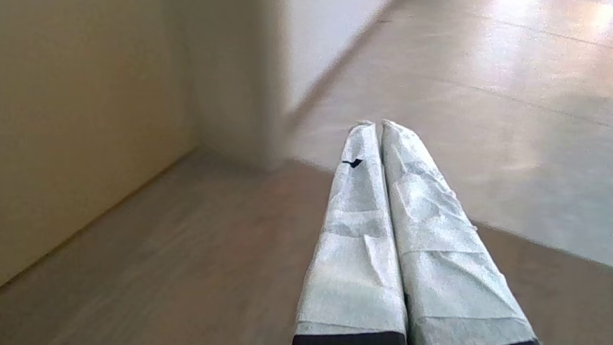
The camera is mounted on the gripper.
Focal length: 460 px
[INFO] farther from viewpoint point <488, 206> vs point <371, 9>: Point <371, 9>.
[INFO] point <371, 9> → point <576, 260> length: 113.9 cm.
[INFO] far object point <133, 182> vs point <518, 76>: Point <518, 76>.
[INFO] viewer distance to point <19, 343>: 90.0 cm.
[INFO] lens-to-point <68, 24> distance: 81.6 cm.
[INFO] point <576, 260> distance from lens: 104.5 cm.
